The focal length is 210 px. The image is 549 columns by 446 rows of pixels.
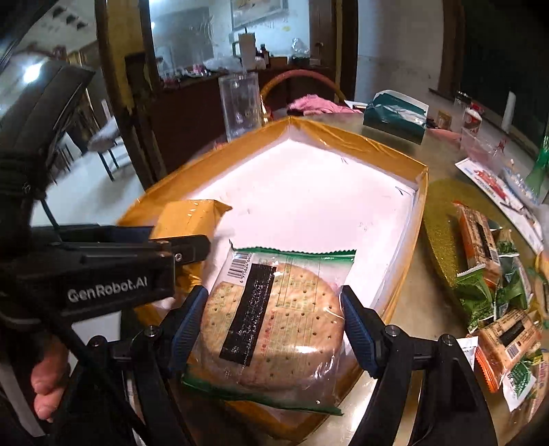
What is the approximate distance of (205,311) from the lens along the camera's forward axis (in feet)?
0.34

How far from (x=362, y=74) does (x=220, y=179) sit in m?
1.91

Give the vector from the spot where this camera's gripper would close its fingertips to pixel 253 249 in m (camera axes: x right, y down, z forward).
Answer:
(-0.013, -0.026, 0.001)

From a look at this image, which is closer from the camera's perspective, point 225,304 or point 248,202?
point 225,304

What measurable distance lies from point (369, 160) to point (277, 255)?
0.21m

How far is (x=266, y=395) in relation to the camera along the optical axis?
8.0 cm

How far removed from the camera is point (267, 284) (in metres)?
0.11

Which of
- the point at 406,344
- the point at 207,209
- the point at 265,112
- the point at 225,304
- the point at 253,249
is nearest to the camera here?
the point at 406,344

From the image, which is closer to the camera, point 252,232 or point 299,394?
point 299,394

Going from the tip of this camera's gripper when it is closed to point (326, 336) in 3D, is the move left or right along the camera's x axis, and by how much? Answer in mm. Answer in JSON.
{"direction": "right", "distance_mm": 25}

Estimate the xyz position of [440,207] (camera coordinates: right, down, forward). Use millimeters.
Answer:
(242, -35, 232)

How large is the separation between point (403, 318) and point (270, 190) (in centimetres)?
19.7

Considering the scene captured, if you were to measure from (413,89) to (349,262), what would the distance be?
5.808 ft

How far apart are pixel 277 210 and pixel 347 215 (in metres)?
0.07

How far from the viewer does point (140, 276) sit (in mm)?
65

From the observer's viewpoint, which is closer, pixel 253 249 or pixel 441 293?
pixel 253 249

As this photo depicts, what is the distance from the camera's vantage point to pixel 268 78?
1.02 metres

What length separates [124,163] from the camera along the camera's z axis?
1924 mm

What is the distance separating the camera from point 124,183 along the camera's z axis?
1735 mm

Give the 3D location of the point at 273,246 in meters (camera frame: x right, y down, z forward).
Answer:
(0.001, 0.012, 0.186)

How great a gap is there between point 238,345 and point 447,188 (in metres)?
0.38

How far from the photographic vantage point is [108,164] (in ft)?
6.19

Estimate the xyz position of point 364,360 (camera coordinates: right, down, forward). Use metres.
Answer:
(0.039, 0.054, 0.071)

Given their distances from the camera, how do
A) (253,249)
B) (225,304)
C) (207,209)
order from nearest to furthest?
(225,304), (253,249), (207,209)

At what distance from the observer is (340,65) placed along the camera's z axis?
1.20 meters

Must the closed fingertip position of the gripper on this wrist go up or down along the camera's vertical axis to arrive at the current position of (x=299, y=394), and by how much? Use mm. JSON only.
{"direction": "down", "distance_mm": 41}

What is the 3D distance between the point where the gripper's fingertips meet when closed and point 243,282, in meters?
0.02
